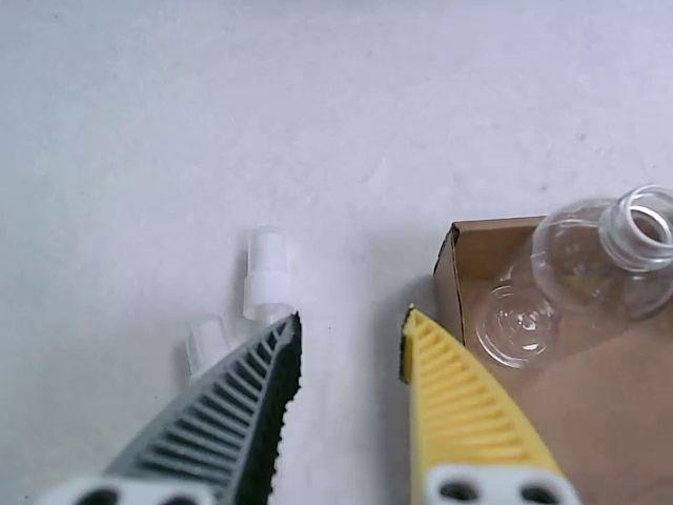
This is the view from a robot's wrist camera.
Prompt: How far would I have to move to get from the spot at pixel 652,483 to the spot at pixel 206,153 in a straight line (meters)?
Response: Approximately 0.250m.

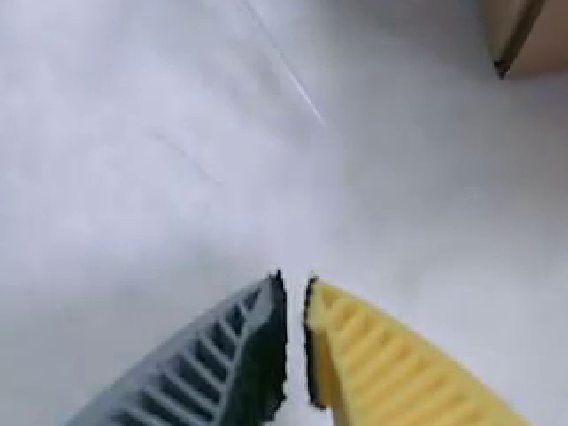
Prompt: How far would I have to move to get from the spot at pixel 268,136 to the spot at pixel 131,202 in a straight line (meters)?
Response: Approximately 0.029m.

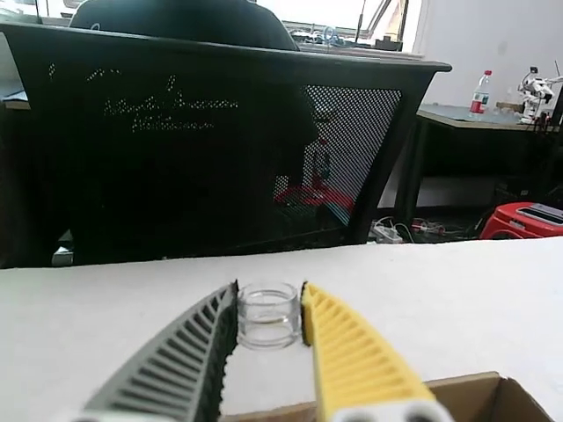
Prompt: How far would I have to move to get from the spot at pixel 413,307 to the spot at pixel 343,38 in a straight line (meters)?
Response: Approximately 2.443m.

